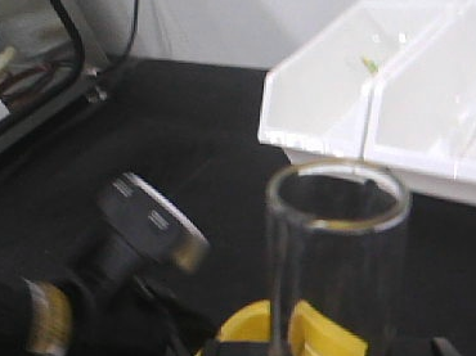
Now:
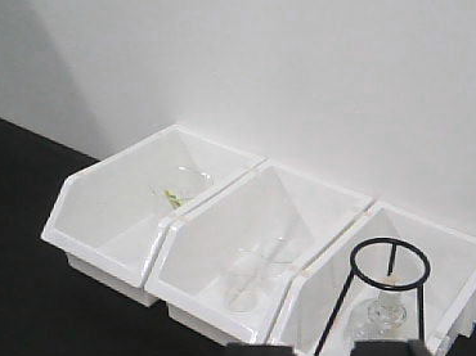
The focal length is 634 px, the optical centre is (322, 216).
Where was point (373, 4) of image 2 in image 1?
out of view
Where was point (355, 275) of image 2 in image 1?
out of view
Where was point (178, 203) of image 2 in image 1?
[377, 70]
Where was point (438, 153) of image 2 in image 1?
out of view
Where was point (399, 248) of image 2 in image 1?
out of view
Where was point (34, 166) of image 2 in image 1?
[242, 92]
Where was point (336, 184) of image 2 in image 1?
out of view
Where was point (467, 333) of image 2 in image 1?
out of view
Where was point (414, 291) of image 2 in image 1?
out of view
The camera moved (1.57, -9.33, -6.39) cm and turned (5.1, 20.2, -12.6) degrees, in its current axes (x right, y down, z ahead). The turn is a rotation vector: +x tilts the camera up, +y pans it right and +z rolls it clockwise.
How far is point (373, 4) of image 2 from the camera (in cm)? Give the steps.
In image 1: out of view, so can't triangulate
Estimated depth: about 64.9 cm
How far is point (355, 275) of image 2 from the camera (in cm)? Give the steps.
In image 1: out of view, so can't triangulate
Estimated depth: about 64.1 cm
